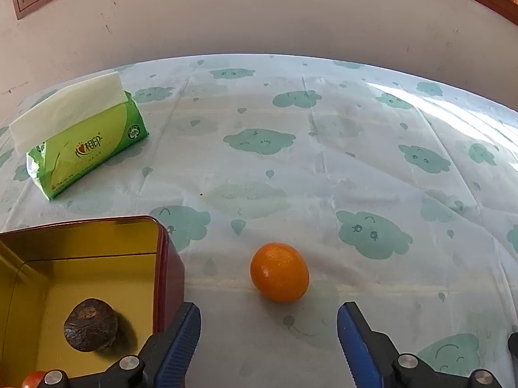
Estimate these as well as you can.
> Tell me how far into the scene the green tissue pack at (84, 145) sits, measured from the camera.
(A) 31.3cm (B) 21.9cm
(B) 21.9cm
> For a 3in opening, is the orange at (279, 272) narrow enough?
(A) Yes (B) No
(A) Yes
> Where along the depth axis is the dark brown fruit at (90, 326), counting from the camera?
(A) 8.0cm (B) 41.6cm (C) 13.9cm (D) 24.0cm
(C) 13.9cm
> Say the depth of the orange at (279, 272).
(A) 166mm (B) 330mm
(A) 166mm
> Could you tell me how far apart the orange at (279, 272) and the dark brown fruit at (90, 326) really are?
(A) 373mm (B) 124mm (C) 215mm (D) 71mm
(B) 124mm
